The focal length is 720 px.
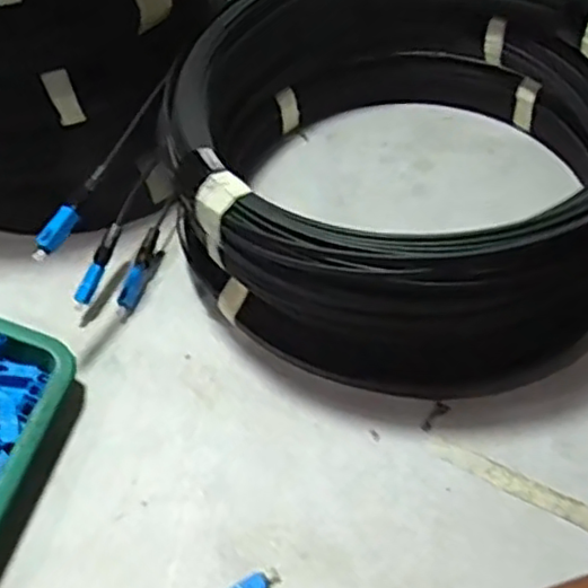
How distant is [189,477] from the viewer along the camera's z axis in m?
0.394

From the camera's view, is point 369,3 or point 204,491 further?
point 369,3

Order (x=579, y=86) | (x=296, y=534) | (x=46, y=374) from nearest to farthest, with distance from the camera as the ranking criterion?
(x=296, y=534), (x=46, y=374), (x=579, y=86)

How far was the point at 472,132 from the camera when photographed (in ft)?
1.799

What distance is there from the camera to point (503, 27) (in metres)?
0.484

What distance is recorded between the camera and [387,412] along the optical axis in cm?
40.4

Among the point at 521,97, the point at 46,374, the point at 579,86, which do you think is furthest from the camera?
the point at 521,97

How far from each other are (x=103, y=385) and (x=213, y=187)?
14.7 centimetres

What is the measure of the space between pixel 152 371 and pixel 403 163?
9.35 inches

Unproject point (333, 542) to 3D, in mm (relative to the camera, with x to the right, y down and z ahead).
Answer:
(20, 124, 362)

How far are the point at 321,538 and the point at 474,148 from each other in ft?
1.034

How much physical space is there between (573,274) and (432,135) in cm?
19.7

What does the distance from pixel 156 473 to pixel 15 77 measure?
23.9 centimetres

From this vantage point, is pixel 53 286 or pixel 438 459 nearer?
pixel 438 459

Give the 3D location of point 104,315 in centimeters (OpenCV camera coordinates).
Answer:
(-12.1, 1.4, 46.5)

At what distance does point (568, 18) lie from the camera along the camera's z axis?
0.439 meters

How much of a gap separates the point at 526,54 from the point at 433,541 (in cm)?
32.7

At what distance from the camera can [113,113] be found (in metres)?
0.440

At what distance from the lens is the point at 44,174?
47.0 cm

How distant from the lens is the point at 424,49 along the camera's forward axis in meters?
0.541

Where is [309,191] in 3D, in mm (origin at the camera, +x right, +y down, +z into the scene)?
(12, -75, 522)

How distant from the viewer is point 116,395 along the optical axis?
42.8 cm

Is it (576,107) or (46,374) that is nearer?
(46,374)
